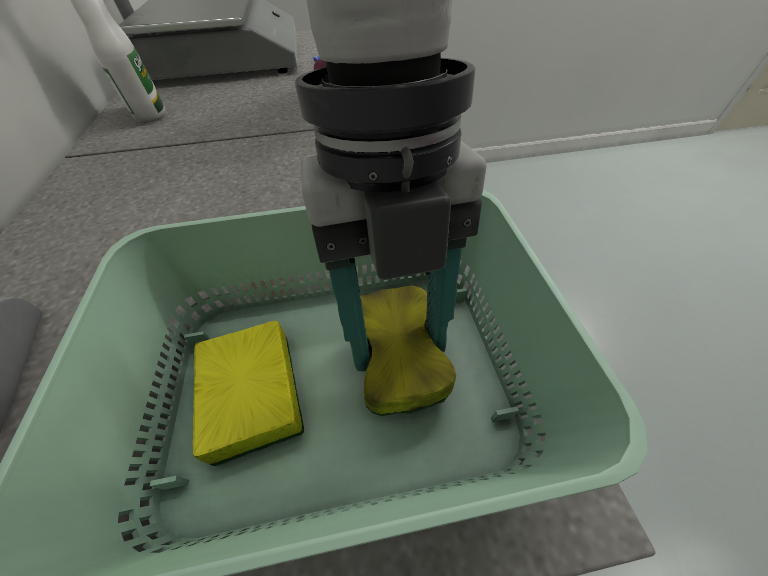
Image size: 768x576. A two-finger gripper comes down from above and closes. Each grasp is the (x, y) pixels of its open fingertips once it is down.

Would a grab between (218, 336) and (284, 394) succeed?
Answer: No

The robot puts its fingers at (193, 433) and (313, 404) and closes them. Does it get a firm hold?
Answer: Yes

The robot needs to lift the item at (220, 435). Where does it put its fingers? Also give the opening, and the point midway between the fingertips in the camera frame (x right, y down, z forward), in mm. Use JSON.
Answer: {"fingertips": [[194, 460], [312, 402]], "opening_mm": 88, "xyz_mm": [-95, 105, 240]}

